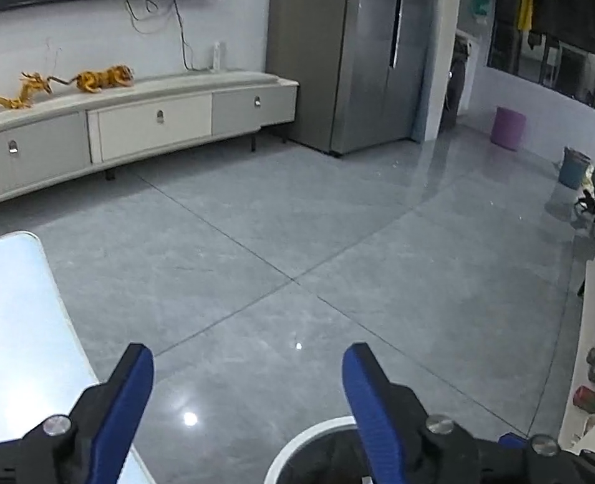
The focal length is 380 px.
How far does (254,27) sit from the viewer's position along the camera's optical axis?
196.8 centimetres

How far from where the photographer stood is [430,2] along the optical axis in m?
2.11

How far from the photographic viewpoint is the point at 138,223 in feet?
4.19

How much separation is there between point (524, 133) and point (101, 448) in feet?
13.54

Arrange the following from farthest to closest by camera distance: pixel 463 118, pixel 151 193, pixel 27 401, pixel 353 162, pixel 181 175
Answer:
pixel 463 118, pixel 353 162, pixel 181 175, pixel 151 193, pixel 27 401

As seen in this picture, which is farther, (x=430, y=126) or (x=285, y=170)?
(x=430, y=126)

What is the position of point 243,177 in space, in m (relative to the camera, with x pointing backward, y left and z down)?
(-1.714, 0.242, -0.295)

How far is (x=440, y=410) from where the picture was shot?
781 mm

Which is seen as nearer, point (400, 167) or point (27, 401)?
point (27, 401)

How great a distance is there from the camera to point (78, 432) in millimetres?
69

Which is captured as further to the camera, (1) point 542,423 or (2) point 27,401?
(1) point 542,423

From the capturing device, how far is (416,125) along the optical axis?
262.5 centimetres

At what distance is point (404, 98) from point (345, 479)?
235.1 cm

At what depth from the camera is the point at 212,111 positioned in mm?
1682

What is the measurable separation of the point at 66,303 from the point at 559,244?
6.953 ft

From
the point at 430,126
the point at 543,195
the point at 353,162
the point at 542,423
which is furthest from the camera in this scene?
the point at 430,126

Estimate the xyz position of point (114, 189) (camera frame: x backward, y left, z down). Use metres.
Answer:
(-1.475, 0.766, -0.226)

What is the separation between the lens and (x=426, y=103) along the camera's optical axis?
8.253 ft

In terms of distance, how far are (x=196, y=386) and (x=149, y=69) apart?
150.5 centimetres

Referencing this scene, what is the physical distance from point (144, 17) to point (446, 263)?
1.67 m

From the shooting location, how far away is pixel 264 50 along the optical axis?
2.10m

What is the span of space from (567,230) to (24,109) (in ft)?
8.88

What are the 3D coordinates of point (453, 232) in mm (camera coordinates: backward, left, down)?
(-1541, -666, -41)
